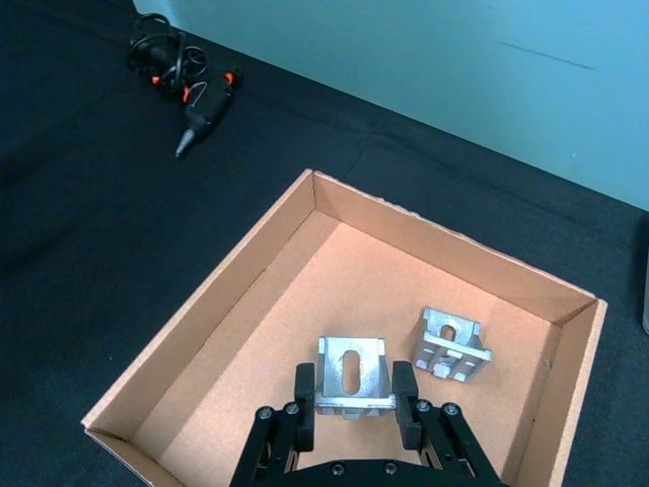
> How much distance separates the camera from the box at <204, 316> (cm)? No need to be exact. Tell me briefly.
The box at <204, 316> sits 24 centimeters from the camera.
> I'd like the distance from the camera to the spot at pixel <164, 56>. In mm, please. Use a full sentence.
The z-distance from the camera to the spot at pixel <164, 56> is 374 millimeters.
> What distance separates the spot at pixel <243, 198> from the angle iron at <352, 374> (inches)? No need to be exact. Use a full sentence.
The spot at pixel <243, 198> and the angle iron at <352, 374> are 6 inches apart.
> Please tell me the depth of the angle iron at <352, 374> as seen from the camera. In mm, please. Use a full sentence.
The angle iron at <352, 374> is at a depth of 237 millimeters.
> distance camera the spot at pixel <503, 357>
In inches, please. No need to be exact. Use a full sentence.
In camera coordinates, the spot at pixel <503, 357> has a depth of 10 inches.
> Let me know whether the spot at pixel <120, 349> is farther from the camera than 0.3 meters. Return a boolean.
False
